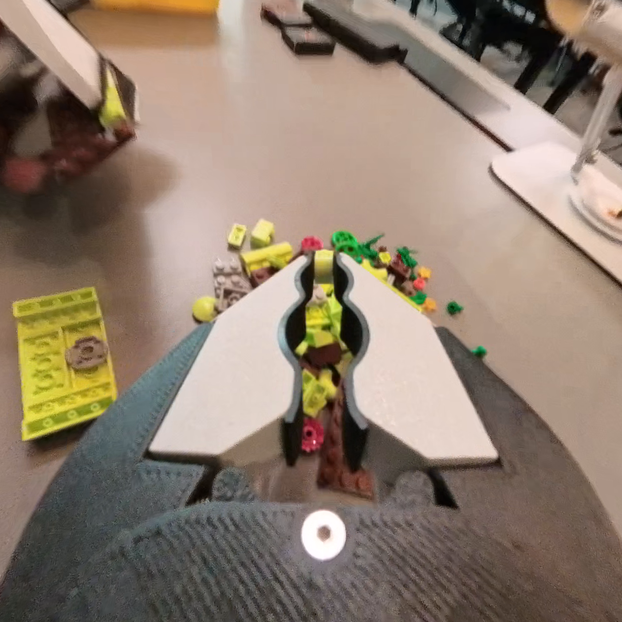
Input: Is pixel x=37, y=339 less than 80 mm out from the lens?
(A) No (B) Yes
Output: (A) No
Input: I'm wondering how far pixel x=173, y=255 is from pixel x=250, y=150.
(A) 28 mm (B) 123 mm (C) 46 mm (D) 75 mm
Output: (B) 123 mm
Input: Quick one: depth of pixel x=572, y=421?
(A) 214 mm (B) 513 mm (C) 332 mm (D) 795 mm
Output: (A) 214 mm
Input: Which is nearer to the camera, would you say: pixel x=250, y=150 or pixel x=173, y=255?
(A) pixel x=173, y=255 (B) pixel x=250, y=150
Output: (A) pixel x=173, y=255
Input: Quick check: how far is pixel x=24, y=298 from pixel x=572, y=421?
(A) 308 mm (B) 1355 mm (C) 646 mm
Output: (A) 308 mm
